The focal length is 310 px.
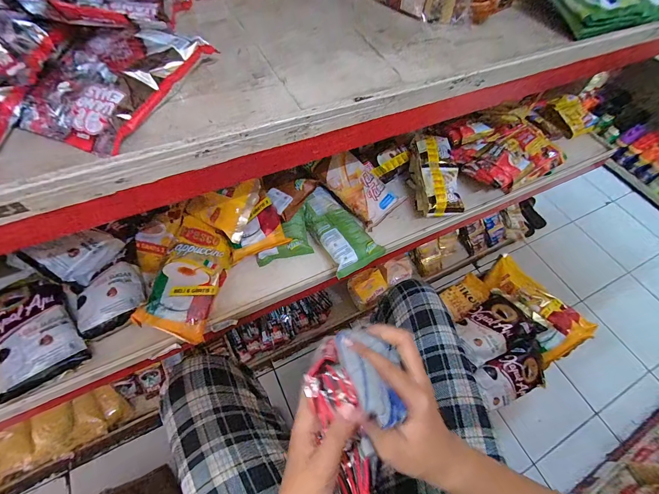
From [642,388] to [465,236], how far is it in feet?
2.473

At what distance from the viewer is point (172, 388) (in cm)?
46.4

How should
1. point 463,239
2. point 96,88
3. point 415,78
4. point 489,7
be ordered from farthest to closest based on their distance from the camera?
point 463,239, point 489,7, point 415,78, point 96,88

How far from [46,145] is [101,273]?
375 millimetres

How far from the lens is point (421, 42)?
0.419 meters

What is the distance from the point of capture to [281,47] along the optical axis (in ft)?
1.268

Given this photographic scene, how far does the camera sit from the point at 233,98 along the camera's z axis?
328 mm

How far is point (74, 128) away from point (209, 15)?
9.89 inches

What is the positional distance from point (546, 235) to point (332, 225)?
1262 mm

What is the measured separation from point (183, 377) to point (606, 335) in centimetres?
138.8

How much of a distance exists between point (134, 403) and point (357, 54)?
105.1 centimetres

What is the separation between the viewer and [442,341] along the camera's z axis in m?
0.516

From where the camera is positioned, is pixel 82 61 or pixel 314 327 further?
pixel 314 327

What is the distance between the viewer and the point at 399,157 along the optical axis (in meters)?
0.797

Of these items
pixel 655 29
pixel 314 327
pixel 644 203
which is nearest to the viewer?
pixel 655 29

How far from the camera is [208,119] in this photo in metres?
0.306

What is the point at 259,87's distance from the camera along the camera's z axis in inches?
13.40

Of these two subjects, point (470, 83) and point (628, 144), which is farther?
point (628, 144)

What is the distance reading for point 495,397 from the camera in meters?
0.643

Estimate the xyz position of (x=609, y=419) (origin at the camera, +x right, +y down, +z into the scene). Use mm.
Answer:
(913, 563, 997)

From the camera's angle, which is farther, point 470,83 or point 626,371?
point 626,371

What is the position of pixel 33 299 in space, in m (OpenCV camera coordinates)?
(-0.515, 0.091, 0.532)

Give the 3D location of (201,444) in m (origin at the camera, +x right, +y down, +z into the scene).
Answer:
(-0.174, 0.267, 0.414)
